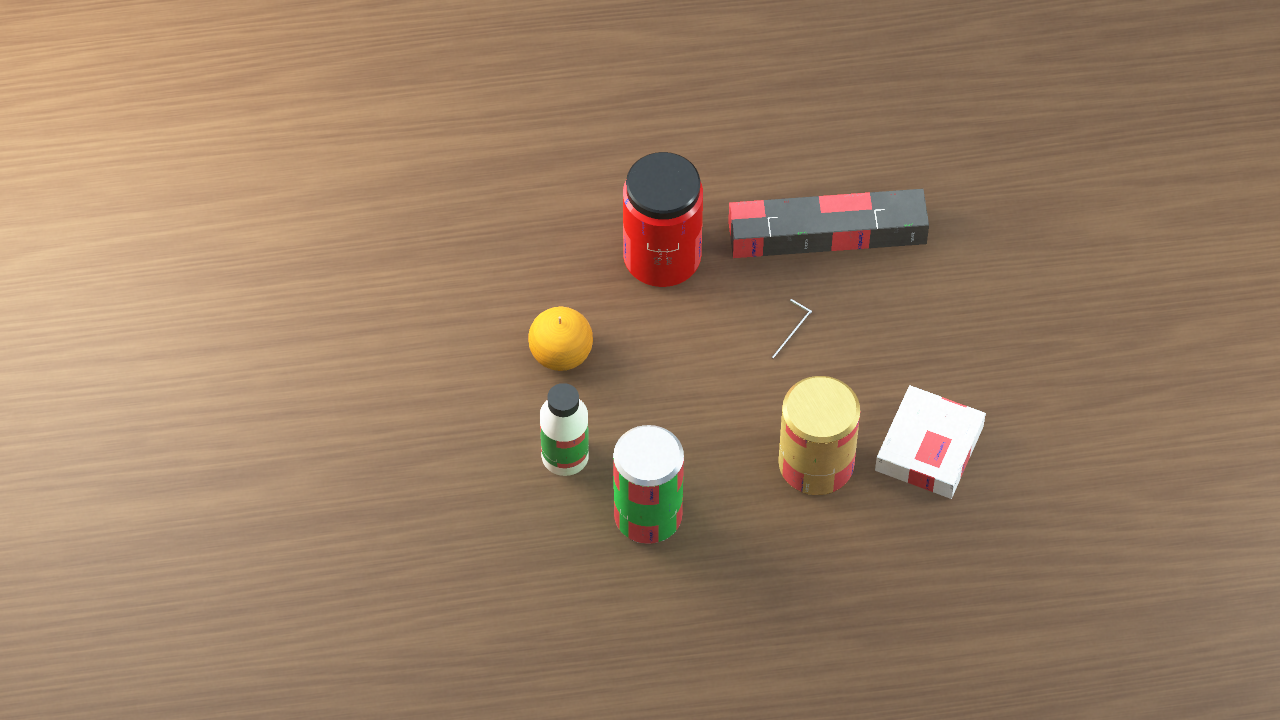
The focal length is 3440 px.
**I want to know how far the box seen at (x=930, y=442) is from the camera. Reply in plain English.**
The box seen at (x=930, y=442) sits 11.0 ft from the camera.

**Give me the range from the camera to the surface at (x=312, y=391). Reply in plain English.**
Measured from the camera, the surface at (x=312, y=391) is 11.2 ft away.

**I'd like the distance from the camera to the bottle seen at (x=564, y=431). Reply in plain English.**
The bottle seen at (x=564, y=431) appears at a camera distance of 10.8 ft.

